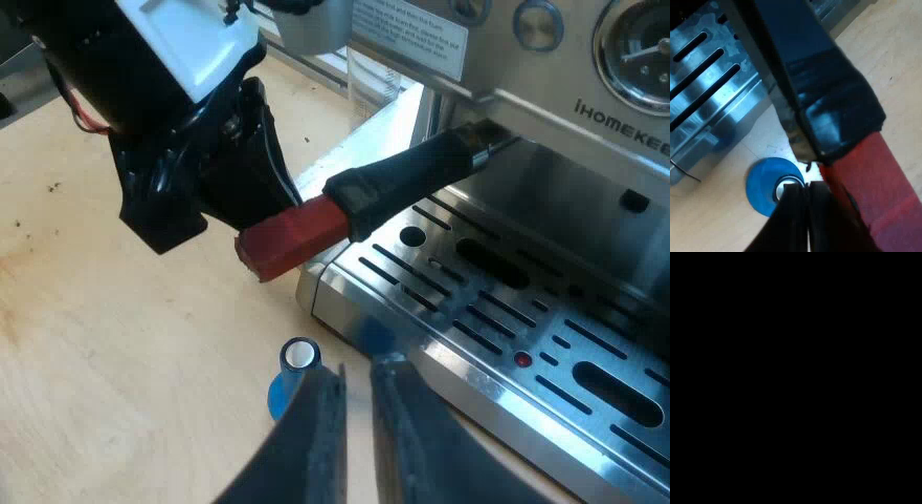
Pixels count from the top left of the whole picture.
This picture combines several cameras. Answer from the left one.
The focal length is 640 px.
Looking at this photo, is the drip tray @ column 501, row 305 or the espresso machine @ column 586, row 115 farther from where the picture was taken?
The drip tray
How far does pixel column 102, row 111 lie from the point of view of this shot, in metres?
0.242 m
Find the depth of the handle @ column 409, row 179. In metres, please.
0.291 m
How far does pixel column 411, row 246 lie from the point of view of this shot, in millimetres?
454 mm
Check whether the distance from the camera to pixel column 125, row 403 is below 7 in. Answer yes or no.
No
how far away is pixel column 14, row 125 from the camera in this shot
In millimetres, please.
607 mm
